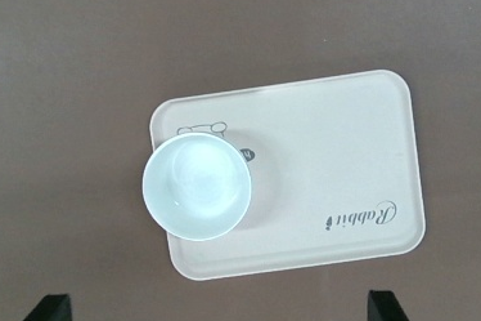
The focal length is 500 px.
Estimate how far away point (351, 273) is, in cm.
59.8
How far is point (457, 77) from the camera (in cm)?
57.8
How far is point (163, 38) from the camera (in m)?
0.582
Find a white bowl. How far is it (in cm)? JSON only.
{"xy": [196, 183], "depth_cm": 58.0}
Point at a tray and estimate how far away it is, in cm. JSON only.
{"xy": [328, 145], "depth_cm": 58.5}
